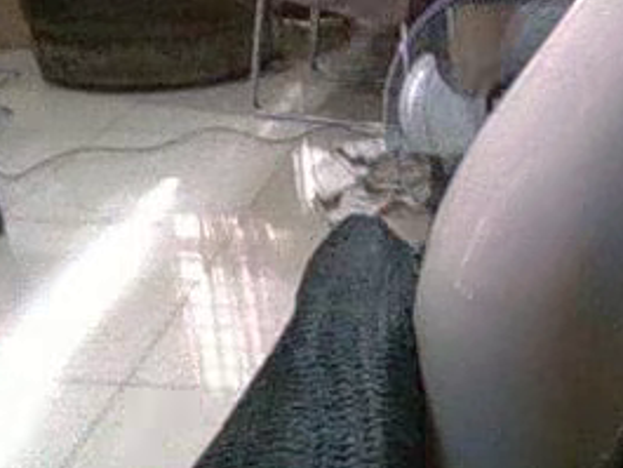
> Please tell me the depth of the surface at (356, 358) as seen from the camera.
about 0.072 meters
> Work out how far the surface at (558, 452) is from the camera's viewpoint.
about 0.071 meters
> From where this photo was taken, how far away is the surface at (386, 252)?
about 0.087 meters
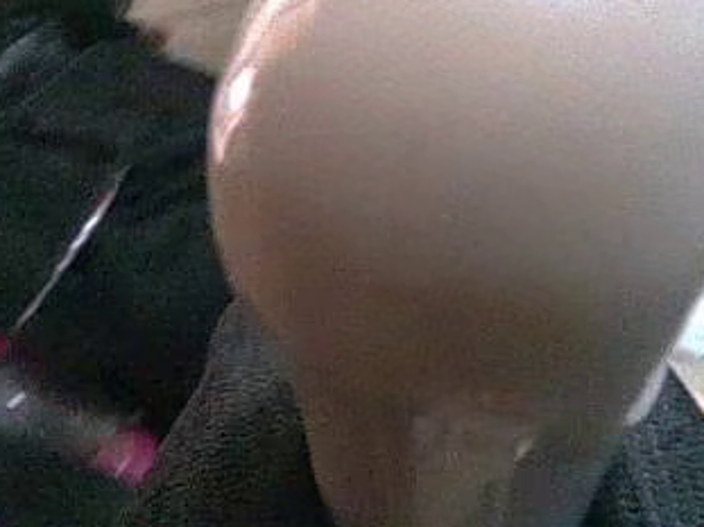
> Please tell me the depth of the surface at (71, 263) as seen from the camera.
about 0.707 meters
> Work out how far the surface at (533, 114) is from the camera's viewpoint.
about 0.052 meters
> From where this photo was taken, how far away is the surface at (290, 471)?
about 0.065 meters
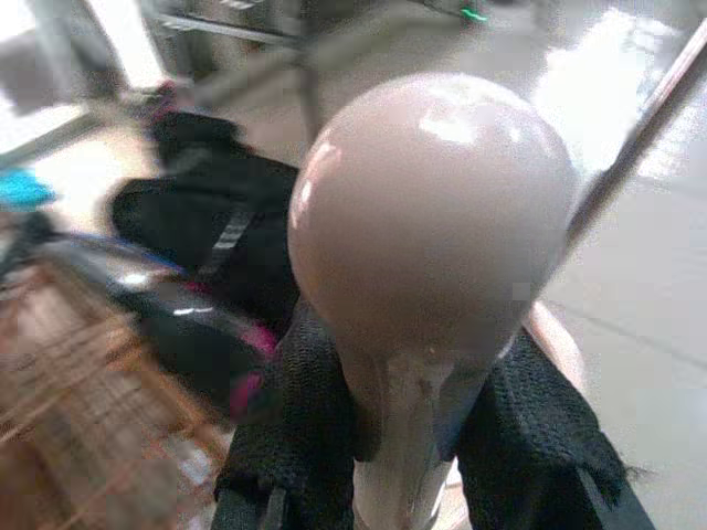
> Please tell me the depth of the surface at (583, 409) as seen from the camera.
about 0.063 meters
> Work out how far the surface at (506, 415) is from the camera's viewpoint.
about 0.063 meters
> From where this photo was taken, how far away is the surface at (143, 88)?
about 1.120 meters
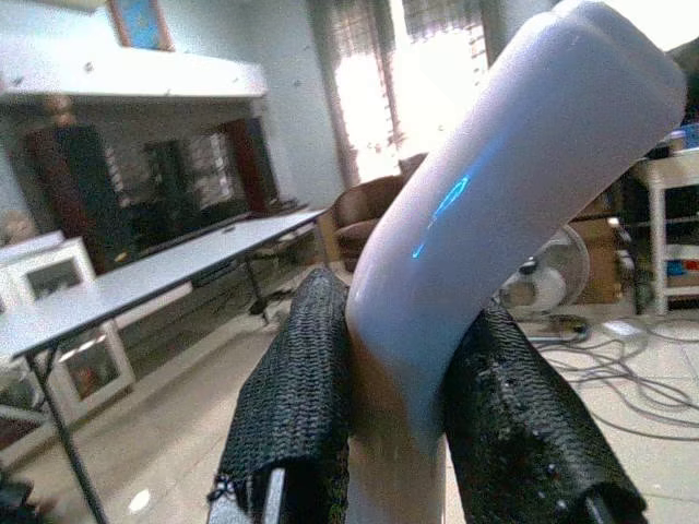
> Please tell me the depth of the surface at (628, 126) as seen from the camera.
about 0.062 meters
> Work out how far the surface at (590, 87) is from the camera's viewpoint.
about 0.061 meters
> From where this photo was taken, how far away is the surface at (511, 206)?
about 0.065 meters
